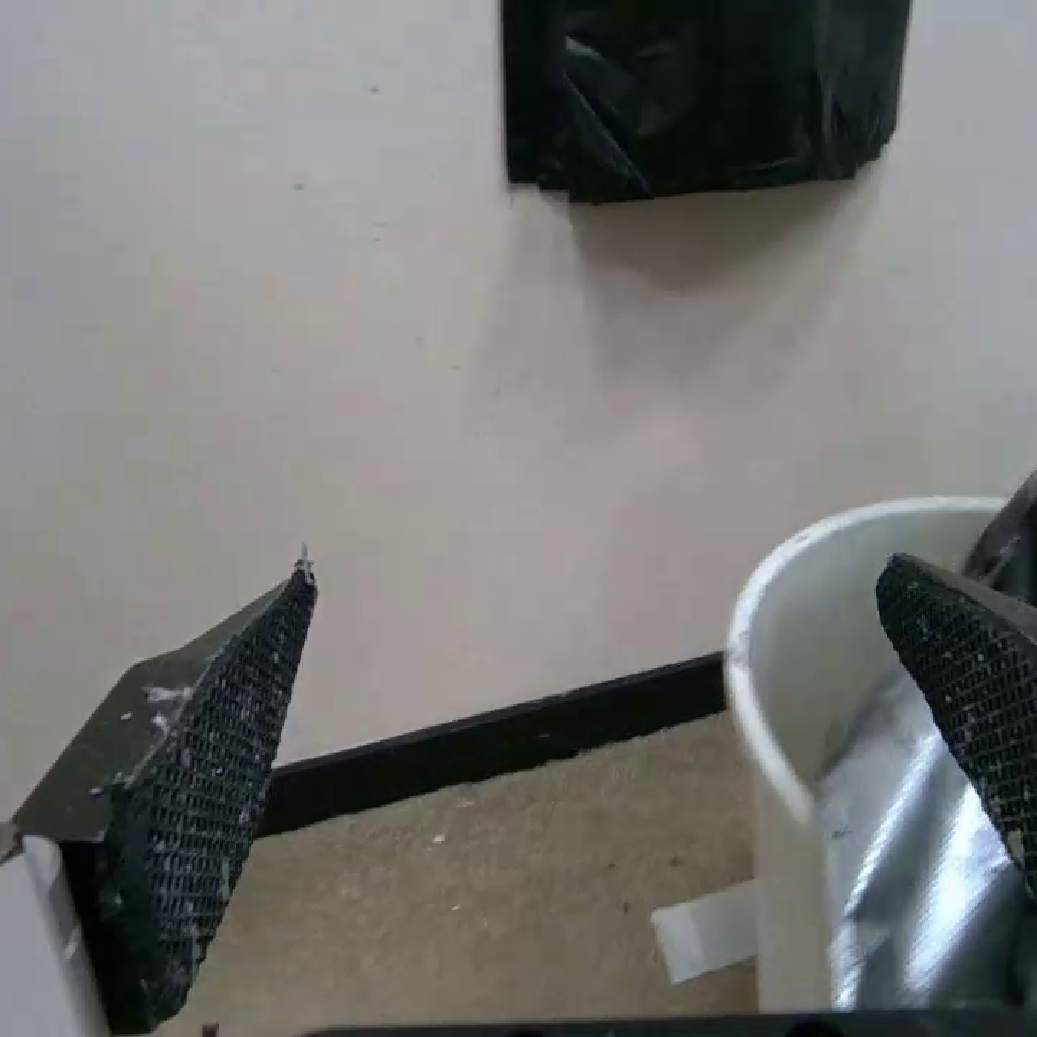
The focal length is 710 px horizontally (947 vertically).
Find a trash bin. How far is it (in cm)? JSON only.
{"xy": [808, 645], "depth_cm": 39.9}
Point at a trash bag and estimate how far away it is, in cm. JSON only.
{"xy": [640, 98], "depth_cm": 49.1}
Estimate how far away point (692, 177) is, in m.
0.51
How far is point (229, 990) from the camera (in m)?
0.55
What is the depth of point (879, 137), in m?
0.55
